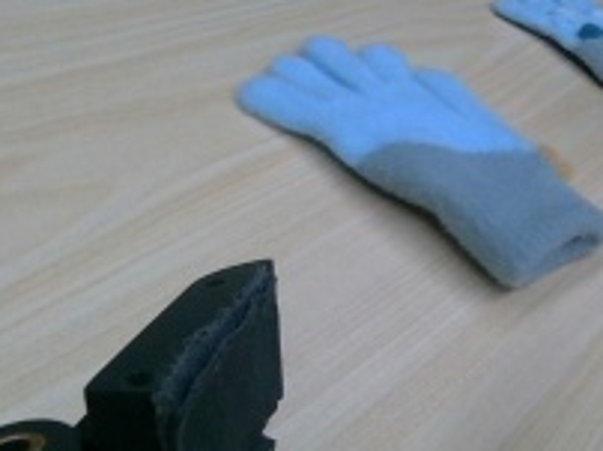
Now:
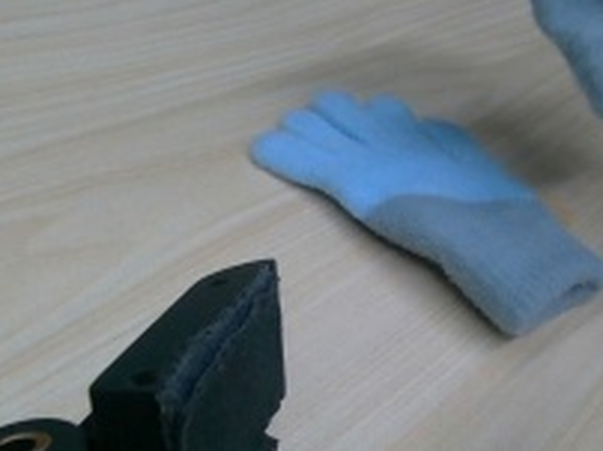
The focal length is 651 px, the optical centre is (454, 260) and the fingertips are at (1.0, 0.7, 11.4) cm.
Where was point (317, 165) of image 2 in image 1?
[308, 112]
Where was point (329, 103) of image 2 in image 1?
[322, 49]
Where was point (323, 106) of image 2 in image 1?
[315, 52]
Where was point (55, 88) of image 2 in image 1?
[31, 26]
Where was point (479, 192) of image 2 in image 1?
[477, 143]
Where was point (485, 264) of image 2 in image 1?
[482, 214]
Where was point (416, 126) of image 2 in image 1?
[413, 75]
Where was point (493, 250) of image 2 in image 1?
[492, 200]
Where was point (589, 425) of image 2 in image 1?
[588, 379]
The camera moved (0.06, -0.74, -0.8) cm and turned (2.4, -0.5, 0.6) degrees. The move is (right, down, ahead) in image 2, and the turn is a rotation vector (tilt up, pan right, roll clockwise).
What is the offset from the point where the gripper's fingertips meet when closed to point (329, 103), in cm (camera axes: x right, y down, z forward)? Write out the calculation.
In image 1: (322, 49)
Lens distortion: small
With the camera's turn undone = (322, 49) rotated by (-2.4, 0.5, -0.6) degrees = (327, 80)
Parallax in y = 80 - 103 = -23 px
Pixels from centre = 80 - 260 = -180 px
Depth = (focal length * move down - pixels from centre * move ahead) / parallax = (651 * (-0.74) - (-180) * (-0.8)) / (-23) = (-481.74 - 144) / (-23) = -625.74 / (-23) = 27.2 cm
Right of the camera = (x - centre x) * depth / focal length = (329 - 454) * 27.2 / 651 = -5.2 cm
Down from the camera = (y - centre y) * depth / focal length = (103 - 260) * 27.2 / 651 = -6.6 cm
From the fingertips = (right, down, depth) - fingertips = (-5.2, -6.6, 27.2) - (1.0, 0.7, 11.4) = (-6.2, -7.3, 15.8) cm
Between the fingers? no
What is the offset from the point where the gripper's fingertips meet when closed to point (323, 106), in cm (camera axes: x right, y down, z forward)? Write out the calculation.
In image 1: (315, 52)
Lens distortion: small
With the camera's turn undone = (315, 52) rotated by (-2.4, 0.5, -0.6) degrees = (321, 83)
Parallax in y = 83 - 106 = -23 px
Pixels from centre = 83 - 260 = -177 px
Depth = (focal length * move down - pixels from centre * move ahead) / parallax = (651 * (-0.74) - (-177) * (-0.8)) / (-23) = (-481.74 - 141.6) / (-23) = -623.34 / (-23) = 27.1 cm
Right of the camera = (x - centre x) * depth / focal length = (323 - 454) * 27.1 / 651 = -5.5 cm
Down from the camera = (y - centre y) * depth / focal length = (106 - 260) * 27.1 / 651 = -6.4 cm
From the fingertips = (right, down, depth) - fingertips = (-5.5, -6.4, 27.1) - (1.0, 0.7, 11.4) = (-6.5, -7.1, 15.7) cm
Between the fingers? no
